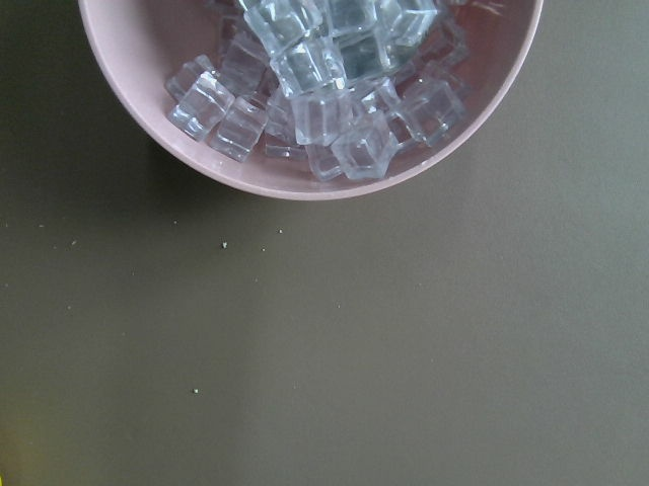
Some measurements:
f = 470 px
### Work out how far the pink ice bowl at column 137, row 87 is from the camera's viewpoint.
0.216m.

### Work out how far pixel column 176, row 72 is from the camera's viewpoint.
0.255m.

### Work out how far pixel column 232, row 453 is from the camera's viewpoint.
0.317m.

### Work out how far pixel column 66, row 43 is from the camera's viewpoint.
0.297m.

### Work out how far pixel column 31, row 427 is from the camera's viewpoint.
0.318m.

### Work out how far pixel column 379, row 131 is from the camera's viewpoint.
0.215m.

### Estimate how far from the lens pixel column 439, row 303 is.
0.305m.

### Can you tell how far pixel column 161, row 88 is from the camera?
0.240m.

